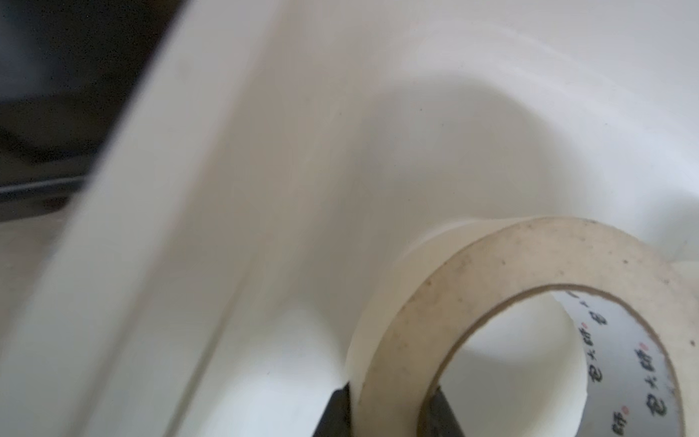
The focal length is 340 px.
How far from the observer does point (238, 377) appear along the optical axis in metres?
0.120

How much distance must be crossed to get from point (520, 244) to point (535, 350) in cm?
8.6

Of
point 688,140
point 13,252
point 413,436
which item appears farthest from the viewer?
point 688,140

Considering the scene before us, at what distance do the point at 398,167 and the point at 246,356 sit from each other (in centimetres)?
8.6

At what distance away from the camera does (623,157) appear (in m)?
0.148

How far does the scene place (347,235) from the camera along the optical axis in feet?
0.430

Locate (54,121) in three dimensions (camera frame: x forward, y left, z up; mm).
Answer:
(67, 52, 16)

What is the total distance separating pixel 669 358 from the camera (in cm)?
8.6

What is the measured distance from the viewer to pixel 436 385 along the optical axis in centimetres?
8.0

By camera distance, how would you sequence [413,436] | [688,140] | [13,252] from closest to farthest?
[413,436] → [13,252] → [688,140]

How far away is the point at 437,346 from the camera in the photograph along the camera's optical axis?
0.081 metres

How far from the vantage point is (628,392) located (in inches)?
4.04

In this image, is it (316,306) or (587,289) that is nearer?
(587,289)

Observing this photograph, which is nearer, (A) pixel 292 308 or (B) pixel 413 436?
(B) pixel 413 436

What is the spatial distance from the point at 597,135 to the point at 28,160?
0.195m

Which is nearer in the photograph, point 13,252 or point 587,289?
point 587,289

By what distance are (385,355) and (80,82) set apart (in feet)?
0.251

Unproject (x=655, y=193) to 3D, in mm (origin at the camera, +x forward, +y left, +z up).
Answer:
(154, -156, 12)

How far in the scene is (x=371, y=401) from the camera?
3.11 inches

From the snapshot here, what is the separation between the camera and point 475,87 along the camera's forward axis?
13.7cm

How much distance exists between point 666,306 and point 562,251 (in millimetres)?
37

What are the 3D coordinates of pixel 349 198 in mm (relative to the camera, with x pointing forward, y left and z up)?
(130, -1, 7)
